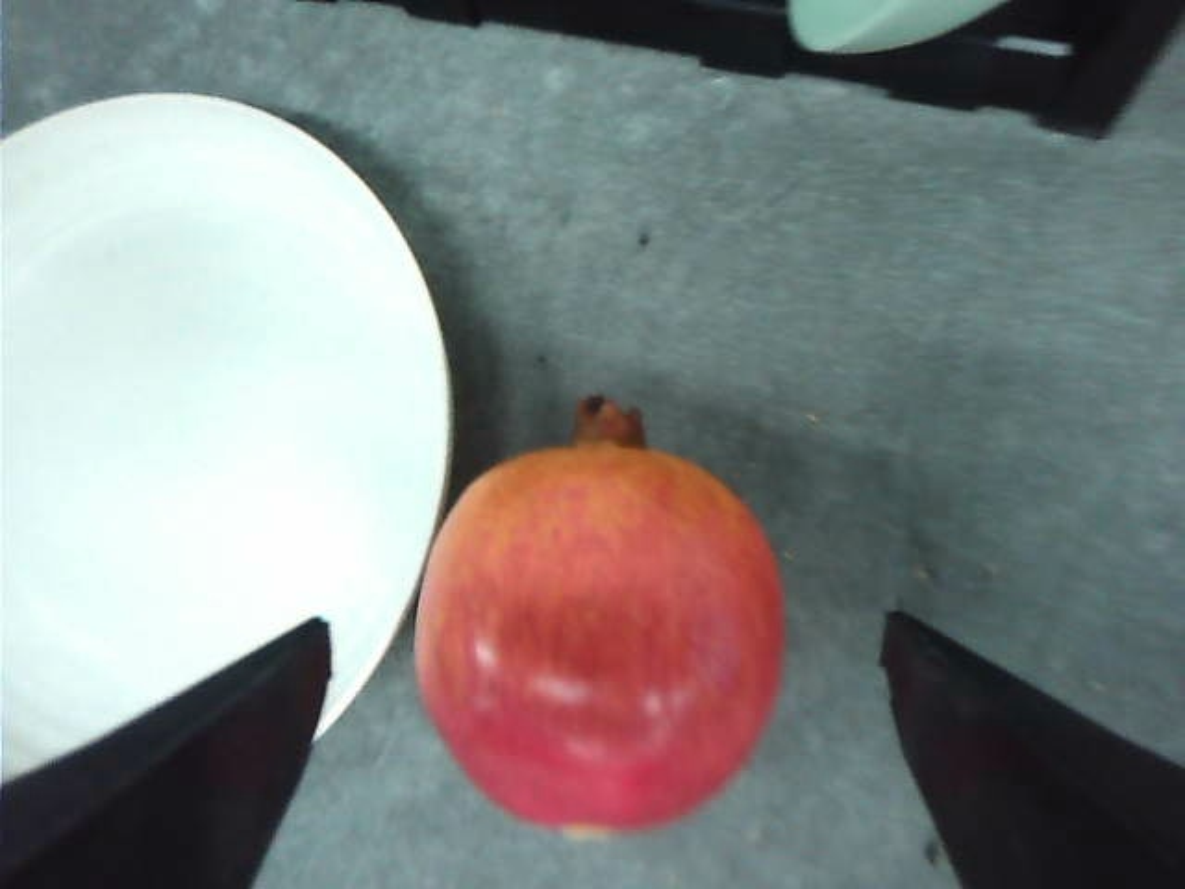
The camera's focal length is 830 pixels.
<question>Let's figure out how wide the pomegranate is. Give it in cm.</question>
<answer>7.3</answer>
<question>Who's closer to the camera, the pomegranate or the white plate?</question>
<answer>pomegranate</answer>
